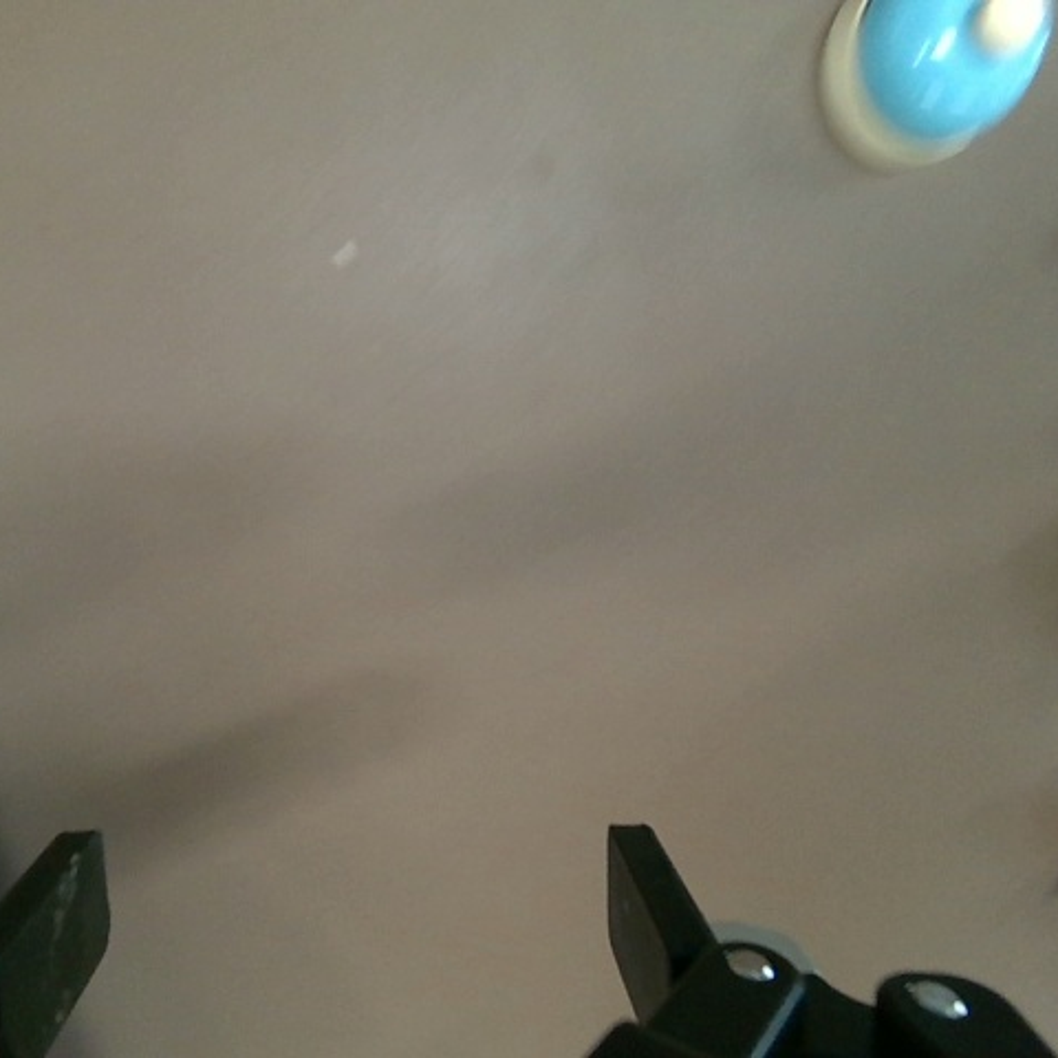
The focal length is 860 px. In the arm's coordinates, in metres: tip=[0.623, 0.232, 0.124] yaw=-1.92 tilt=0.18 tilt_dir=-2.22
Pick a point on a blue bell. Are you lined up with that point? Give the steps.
Blue bell: pixel (920, 76)
Spot straight below the gripper: (313, 646)
Offset right in the image ~ 0.194 m
Offset up in the image ~ 0.182 m
Image right, in the arm's axes = (cos(yaw), sin(yaw)) = (cos(-1.92), sin(-1.92)) = (-0.342, -0.940)
Image up, in the arm's axes = (-sin(yaw), cos(yaw)) = (0.940, -0.342)
Move = offset right * image right + offset up * image up = 0.194 * (-0.342, -0.940) + 0.182 * (0.940, -0.342) = (0.105, -0.245) m
Goal = tip + move = (0.623, 0.232) + (0.105, -0.245) = (0.728, -0.013) m
Distance to move = sqrt(0.105**2 + (-0.245)**2) = 0.267 m
Lined up (within 0.02 m)? 0.267 >= 0.02, so no
